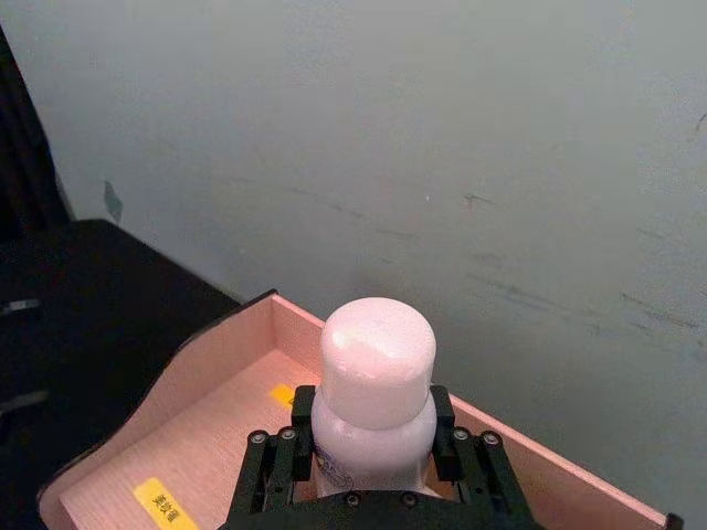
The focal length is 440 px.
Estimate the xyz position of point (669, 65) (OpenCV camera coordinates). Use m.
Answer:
(0.150, -0.094, 0.203)

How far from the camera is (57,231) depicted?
2.337 ft

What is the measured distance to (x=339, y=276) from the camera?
420 mm

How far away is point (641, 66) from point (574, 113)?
0.035 metres

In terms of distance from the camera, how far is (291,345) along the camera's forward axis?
34.8 centimetres

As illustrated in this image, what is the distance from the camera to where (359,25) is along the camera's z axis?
0.971 ft

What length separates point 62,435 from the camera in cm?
38.6

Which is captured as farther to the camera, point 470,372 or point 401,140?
point 470,372

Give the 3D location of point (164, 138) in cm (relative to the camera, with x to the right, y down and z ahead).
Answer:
(-22.6, -15.4, 52.4)

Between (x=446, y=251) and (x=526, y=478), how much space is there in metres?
0.159

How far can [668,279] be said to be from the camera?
0.240 m

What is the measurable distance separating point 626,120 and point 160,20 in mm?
430

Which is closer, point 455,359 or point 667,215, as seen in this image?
point 667,215

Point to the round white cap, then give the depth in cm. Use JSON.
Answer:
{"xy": [376, 354], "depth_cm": 11.7}

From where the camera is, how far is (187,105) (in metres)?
0.465

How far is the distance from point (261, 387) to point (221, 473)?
72 millimetres

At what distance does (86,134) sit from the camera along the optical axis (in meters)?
0.666
